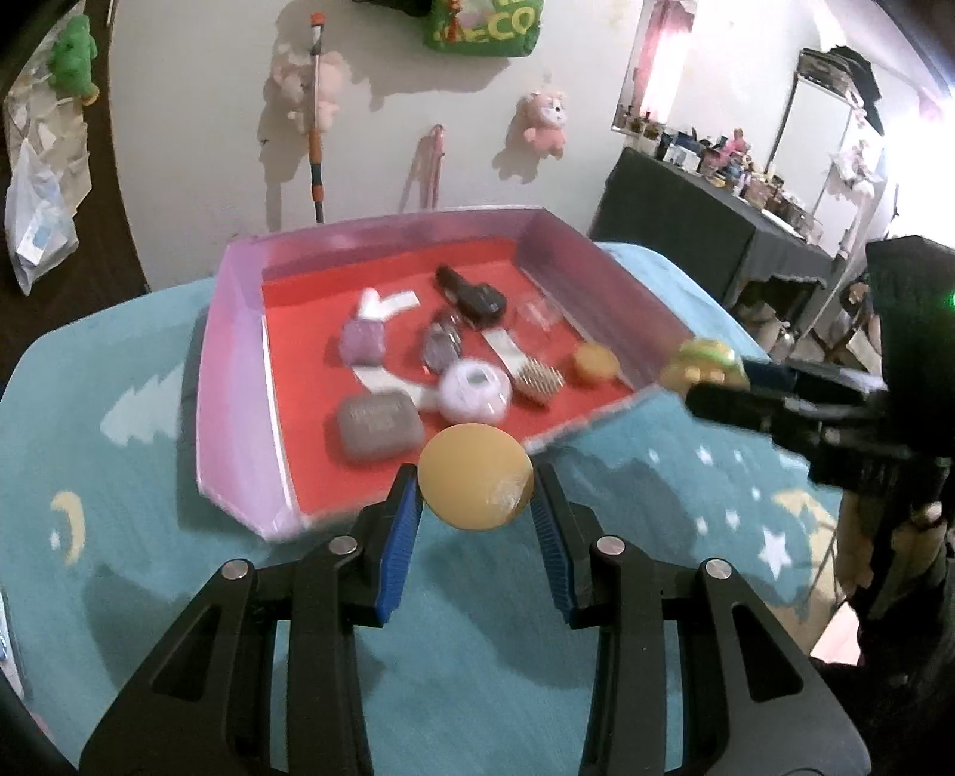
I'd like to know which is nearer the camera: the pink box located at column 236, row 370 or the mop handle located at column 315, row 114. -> pink box
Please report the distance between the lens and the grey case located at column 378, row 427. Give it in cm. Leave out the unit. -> 20.4
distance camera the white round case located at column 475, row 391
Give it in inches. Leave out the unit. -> 9.0
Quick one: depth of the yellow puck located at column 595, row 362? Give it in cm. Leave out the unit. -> 27.6
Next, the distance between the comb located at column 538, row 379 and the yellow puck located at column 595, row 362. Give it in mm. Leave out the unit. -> 58
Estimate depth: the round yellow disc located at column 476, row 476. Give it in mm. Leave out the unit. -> 112
